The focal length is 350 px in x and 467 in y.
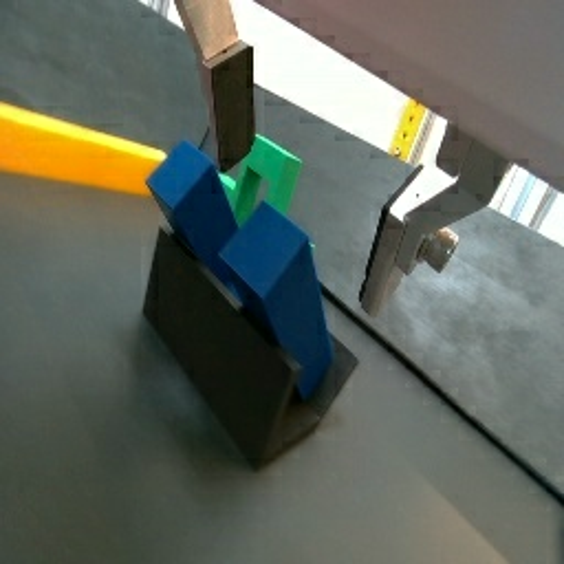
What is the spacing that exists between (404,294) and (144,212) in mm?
296

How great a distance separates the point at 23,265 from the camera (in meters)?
0.219

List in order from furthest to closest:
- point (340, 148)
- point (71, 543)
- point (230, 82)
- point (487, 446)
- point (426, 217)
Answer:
point (340, 148), point (487, 446), point (230, 82), point (71, 543), point (426, 217)

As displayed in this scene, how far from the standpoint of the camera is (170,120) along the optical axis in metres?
0.538

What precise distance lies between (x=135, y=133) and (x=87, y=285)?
0.309 meters

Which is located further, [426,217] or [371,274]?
[371,274]

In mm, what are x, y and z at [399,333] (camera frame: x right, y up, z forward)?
(133, -40, 369)

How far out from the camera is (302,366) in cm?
19.9

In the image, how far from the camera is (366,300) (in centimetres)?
12.5

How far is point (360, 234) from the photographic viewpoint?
1.436ft

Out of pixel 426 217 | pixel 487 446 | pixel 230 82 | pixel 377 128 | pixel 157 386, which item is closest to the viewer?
pixel 426 217

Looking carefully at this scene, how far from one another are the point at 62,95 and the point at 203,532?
17.07 inches

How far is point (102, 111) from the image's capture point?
451 millimetres

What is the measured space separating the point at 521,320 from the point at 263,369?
1.024 ft

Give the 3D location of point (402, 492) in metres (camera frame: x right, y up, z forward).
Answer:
(0.078, -0.096, 0.210)

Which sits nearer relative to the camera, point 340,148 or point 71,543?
point 71,543

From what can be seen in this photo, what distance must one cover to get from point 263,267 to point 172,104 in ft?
1.554

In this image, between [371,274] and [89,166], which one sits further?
[89,166]

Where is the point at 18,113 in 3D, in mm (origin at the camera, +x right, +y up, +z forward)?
(-236, 118, 314)

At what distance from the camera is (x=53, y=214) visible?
28.5cm

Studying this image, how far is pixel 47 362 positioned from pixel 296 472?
135mm

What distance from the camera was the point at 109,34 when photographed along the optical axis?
0.472 metres

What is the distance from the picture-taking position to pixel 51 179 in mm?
335
